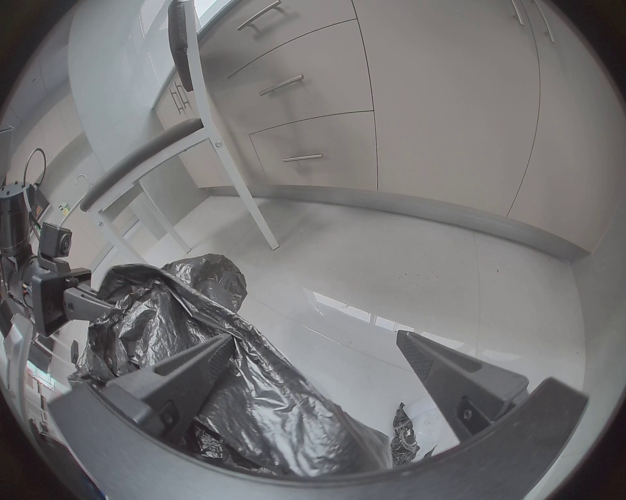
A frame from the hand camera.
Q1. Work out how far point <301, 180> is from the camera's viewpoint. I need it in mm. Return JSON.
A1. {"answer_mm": 583}

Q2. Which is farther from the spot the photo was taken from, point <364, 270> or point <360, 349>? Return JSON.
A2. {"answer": "point <364, 270>"}

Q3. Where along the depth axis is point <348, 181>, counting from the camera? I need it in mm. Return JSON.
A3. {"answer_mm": 495}

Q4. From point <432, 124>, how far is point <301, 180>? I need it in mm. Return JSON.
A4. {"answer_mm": 436}

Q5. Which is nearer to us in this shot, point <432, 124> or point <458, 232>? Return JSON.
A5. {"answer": "point <432, 124>"}

